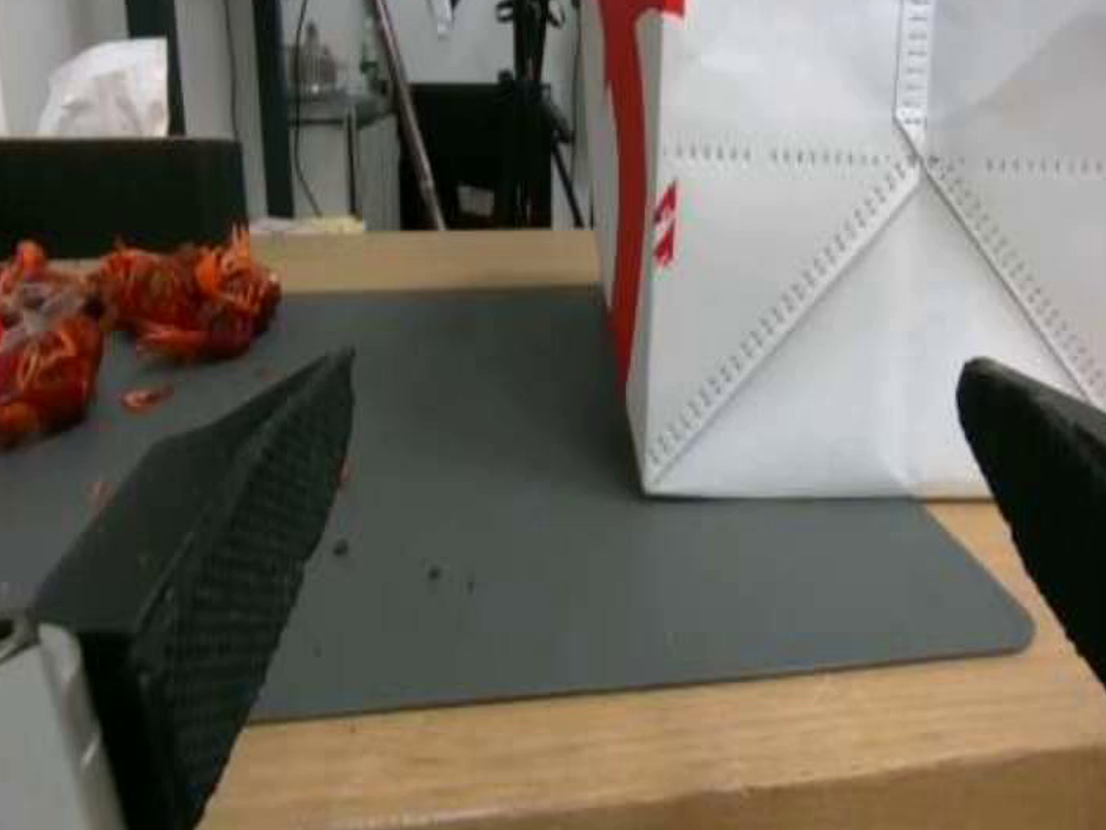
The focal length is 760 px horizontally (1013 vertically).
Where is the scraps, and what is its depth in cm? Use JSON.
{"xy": [182, 289], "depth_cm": 47.1}
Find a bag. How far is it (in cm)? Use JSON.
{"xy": [935, 94], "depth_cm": 25.6}
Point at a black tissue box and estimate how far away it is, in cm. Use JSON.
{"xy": [71, 189], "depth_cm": 64.4}
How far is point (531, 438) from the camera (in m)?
0.33
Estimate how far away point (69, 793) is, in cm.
6.2
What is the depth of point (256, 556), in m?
0.09
